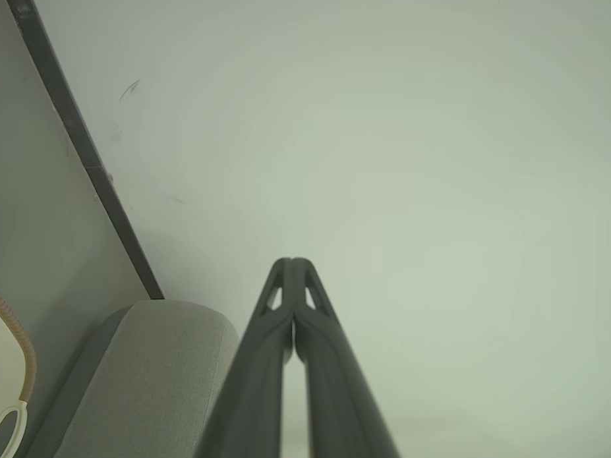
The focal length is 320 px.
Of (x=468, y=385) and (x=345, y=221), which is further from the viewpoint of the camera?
(x=468, y=385)

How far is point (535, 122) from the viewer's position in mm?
733

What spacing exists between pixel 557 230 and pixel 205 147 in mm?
882

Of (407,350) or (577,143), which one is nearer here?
(577,143)

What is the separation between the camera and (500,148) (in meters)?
0.754

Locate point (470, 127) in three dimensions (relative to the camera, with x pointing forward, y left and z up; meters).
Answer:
(0.745, -0.378, 0.232)

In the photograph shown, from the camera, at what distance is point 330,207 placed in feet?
2.738

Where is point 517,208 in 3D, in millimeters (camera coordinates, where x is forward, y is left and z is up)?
(780, -514, 49)

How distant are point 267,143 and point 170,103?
227mm

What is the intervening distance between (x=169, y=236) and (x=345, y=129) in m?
0.540

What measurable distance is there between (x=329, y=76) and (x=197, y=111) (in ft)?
0.975

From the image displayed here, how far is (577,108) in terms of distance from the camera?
2.325 feet

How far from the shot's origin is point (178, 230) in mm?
864

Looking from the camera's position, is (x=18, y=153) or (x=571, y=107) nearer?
(x=18, y=153)

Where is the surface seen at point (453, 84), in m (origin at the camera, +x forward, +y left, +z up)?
(0.703, -0.318, 0.310)

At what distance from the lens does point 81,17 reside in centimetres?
61.0

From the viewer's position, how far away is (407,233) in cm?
83.8

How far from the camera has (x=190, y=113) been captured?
0.715 metres

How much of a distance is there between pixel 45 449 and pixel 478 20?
3.743ft

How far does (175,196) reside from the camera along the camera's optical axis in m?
0.812

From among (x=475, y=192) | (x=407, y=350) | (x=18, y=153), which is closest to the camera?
(x=18, y=153)

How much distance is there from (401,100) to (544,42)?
0.990 feet

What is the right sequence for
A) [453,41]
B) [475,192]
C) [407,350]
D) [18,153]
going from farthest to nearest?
[407,350] > [475,192] > [453,41] > [18,153]
